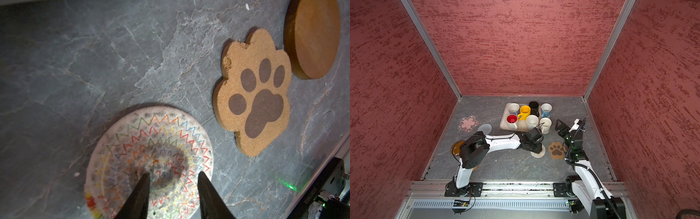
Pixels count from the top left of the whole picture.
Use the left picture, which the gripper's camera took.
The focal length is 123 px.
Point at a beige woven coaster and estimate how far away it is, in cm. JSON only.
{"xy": [149, 162], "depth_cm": 9.4}
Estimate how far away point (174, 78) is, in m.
0.104
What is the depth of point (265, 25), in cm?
13.8
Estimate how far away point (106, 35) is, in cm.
8.4
